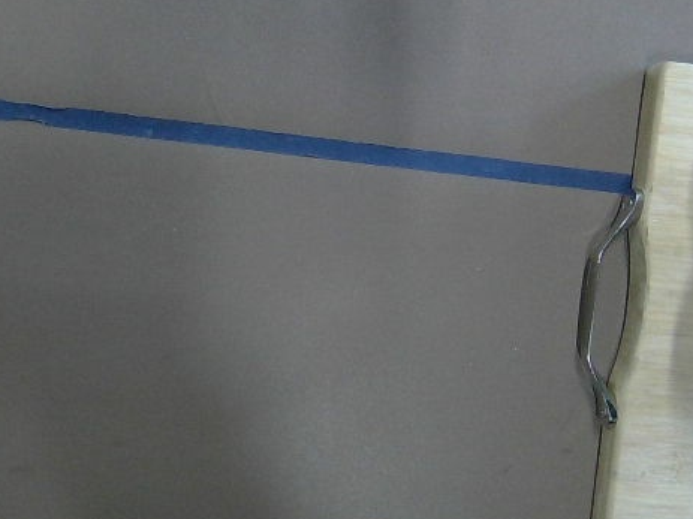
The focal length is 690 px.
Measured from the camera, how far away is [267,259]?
1.100ft

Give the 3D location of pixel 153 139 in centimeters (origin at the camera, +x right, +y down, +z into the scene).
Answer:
(-9.2, -5.7, 32.4)

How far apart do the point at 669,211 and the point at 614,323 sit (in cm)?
6.2

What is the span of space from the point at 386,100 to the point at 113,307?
16.6 centimetres

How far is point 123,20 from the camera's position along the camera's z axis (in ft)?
1.039

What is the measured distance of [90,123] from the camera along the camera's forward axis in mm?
320

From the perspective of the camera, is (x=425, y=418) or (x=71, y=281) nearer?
(x=71, y=281)

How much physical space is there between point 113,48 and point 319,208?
4.85 inches

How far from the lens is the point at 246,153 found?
32.9cm

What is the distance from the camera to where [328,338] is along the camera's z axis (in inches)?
13.49

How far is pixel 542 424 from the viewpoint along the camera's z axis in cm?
35.9

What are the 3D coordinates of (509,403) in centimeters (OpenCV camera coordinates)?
(8.2, 7.2, 35.6)

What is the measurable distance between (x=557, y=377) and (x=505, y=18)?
0.181 m

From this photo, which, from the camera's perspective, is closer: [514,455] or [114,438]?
[114,438]

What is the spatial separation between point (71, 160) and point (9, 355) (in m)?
0.098

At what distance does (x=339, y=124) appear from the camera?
332mm

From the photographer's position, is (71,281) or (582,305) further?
(582,305)

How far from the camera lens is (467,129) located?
1.113ft

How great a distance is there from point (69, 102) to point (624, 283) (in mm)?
286

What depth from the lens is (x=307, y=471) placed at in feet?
1.143

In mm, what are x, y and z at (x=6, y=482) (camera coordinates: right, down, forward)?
(-164, 108, 333)
